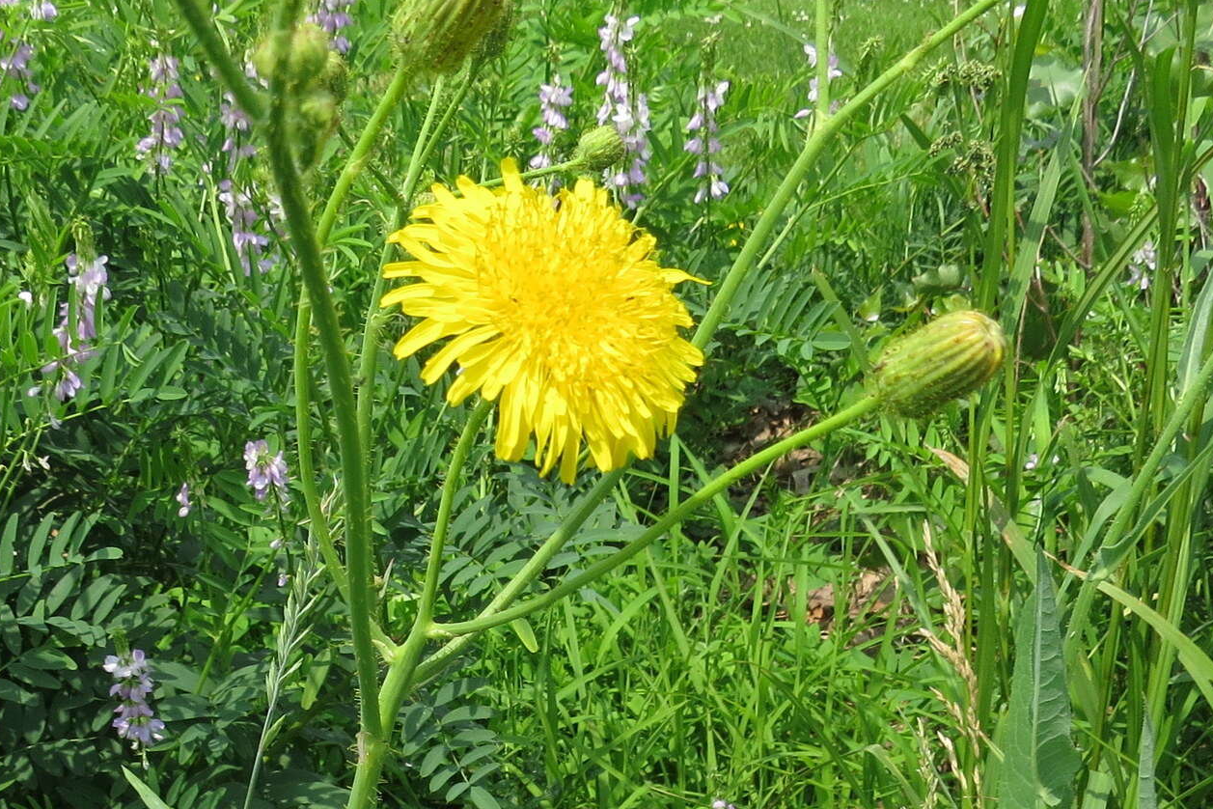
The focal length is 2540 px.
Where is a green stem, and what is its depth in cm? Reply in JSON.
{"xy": [641, 540], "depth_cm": 33.2}
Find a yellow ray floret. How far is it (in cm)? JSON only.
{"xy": [546, 318], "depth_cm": 36.1}
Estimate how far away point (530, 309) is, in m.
0.36
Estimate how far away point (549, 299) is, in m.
0.36
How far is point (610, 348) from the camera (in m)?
0.37
